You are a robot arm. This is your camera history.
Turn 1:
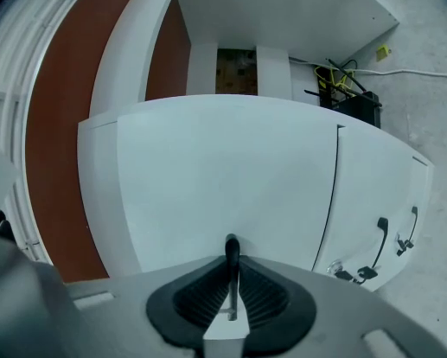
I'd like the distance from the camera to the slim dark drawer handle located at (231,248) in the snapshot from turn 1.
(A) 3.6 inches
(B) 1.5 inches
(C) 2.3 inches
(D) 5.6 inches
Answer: (A)
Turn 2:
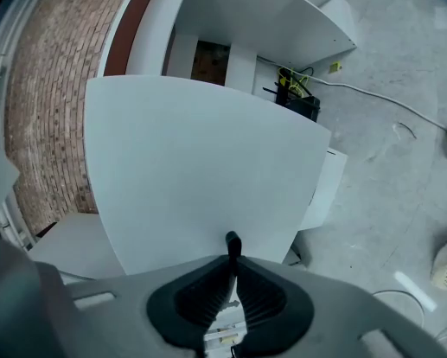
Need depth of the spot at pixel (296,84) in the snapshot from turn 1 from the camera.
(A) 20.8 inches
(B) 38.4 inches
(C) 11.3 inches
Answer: (A)
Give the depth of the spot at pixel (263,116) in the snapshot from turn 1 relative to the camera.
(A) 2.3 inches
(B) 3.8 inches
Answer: (B)
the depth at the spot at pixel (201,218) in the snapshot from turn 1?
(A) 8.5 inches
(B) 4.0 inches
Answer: (B)
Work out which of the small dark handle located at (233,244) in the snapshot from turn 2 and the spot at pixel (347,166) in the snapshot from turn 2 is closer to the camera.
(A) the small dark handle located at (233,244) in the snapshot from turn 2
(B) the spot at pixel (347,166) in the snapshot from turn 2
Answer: (A)
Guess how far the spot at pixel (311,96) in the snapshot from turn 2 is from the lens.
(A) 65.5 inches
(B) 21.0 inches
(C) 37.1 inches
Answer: (B)
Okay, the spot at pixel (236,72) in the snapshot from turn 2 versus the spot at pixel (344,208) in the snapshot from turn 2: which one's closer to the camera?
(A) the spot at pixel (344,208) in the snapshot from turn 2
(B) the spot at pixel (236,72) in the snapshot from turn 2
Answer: (A)
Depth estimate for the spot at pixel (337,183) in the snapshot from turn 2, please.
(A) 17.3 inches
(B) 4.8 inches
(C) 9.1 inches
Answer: (A)
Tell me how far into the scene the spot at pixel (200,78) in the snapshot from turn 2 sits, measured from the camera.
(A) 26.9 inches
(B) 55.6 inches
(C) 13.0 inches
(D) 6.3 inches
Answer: (A)
